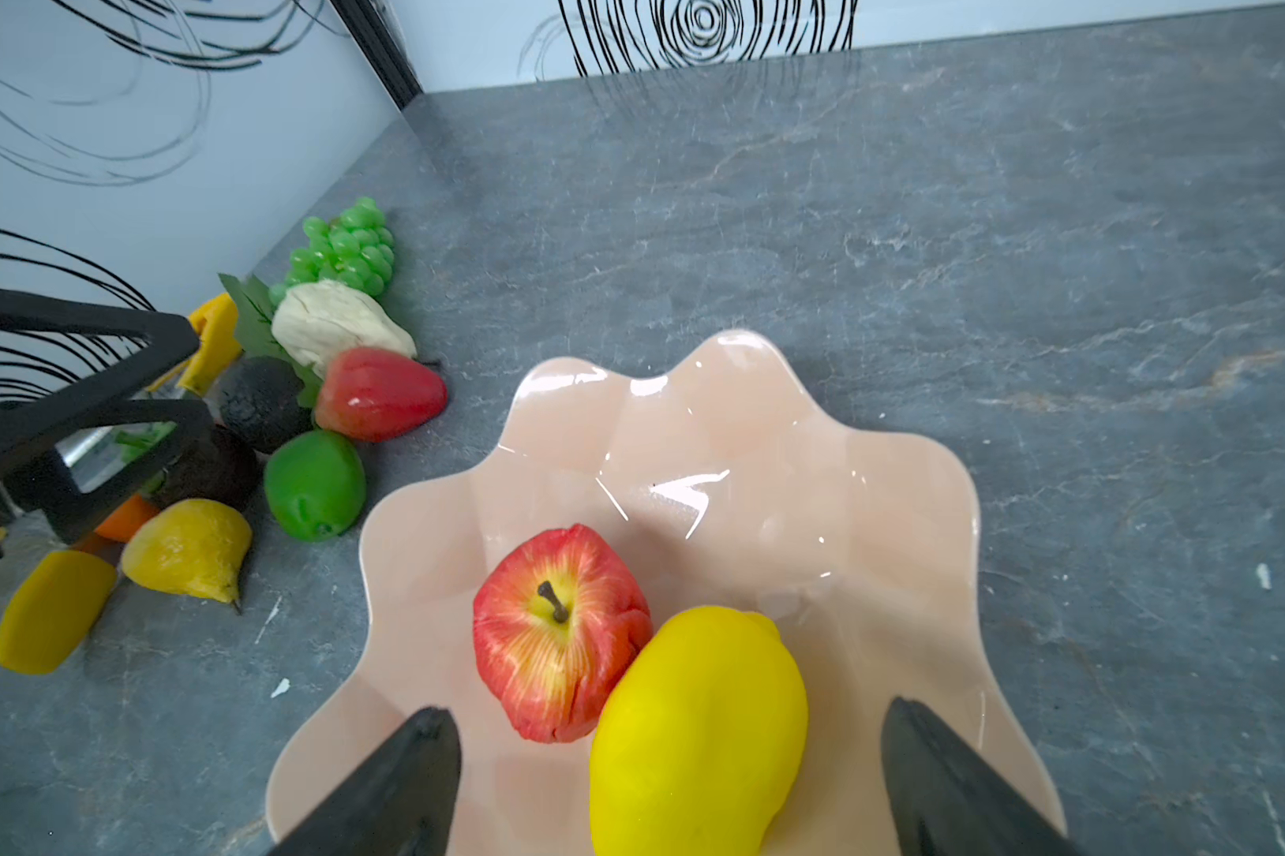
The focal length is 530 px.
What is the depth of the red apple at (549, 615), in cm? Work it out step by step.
True span ≈ 5.8 cm
Edge pixels: (509, 555), (605, 700)
Apparent span = √((605 − 509)² + (700 − 555)²) = 174 px
Depth = focal length × true span / apparent span = 530 × 5.8 / 174 = 17.7 cm
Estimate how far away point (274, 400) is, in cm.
34.5
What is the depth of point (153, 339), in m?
0.211
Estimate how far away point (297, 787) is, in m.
0.180
